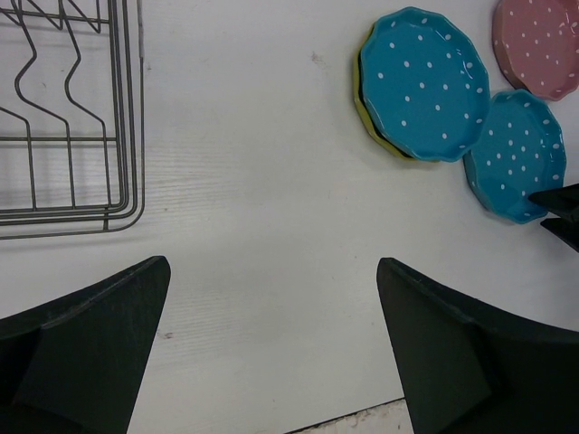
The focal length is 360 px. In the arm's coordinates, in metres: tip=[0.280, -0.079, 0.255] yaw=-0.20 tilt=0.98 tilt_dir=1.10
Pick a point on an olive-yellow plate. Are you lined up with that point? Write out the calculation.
Olive-yellow plate: at (361, 104)
Where the gripper would land if lowered straight down: (196, 247)
Gap right in the picture ~ 0.184 m
Gap up in the picture ~ 0.169 m
Picture right, in the arm's axes = (cos(yaw), sin(yaw)) = (cos(-0.20), sin(-0.20)) = (0.980, -0.199)
Picture up, in the arm's axes = (-sin(yaw), cos(yaw)) = (0.199, 0.980)
Move = gap right * picture right + gap up * picture up = 0.184 * (0.980, -0.199) + 0.169 * (0.199, 0.980) = (0.214, 0.129) m
New position = tip + move = (0.280, -0.079) + (0.214, 0.129) = (0.494, 0.050) m
Length of the move = sqrt(0.214**2 + 0.129**2) = 0.250 m
Lined up (within 0.02 m)? 0.250 >= 0.02, so no
